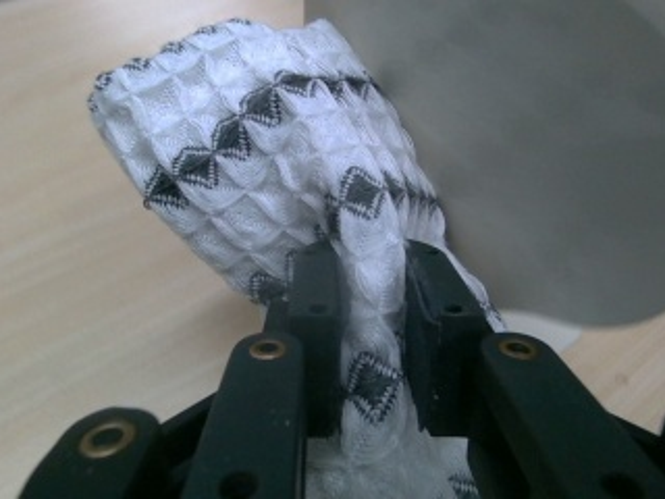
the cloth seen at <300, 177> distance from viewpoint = 0.098 meters
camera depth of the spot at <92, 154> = 0.249 meters
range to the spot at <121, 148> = 0.103 meters
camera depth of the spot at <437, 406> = 0.078 meters
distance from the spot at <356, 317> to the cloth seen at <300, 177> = 0.032 meters
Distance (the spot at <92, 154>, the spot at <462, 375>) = 0.244 meters
